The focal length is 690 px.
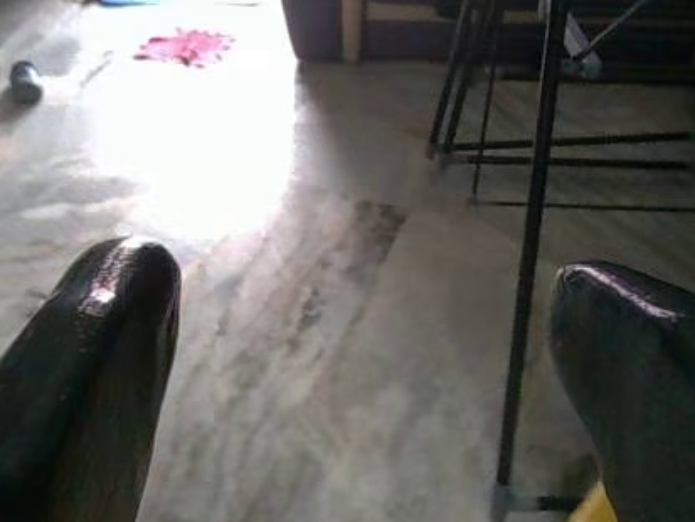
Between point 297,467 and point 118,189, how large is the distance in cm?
72.1

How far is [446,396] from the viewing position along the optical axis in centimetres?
99.5

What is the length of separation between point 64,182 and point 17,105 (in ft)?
1.23

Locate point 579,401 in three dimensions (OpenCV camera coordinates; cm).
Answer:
(3.2, 1.9, 9.6)

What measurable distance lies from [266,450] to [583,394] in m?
0.88

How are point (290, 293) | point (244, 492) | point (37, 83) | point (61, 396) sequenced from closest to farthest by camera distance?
point (61, 396) < point (244, 492) < point (290, 293) < point (37, 83)

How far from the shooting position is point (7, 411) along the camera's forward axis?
60 millimetres

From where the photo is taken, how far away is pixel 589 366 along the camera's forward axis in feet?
0.30

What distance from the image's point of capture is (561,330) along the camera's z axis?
0.10m

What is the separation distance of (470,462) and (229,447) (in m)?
0.32

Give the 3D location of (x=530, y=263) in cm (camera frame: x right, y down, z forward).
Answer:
(19.4, 0.2, 73.1)

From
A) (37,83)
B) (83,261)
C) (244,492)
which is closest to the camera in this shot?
(83,261)

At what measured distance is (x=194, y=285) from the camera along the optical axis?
45.43 inches

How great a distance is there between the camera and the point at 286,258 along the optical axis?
1.20 m

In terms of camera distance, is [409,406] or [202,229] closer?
[409,406]

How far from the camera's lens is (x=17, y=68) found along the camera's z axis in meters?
1.60

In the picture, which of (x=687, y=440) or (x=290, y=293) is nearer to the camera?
(x=687, y=440)

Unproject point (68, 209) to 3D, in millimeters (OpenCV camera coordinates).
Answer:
(-543, -100, 1300)

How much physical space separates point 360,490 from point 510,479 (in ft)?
0.62

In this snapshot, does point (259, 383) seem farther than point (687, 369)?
Yes

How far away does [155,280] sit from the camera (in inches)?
3.40

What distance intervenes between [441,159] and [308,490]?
787mm

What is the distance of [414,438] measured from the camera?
0.94 metres
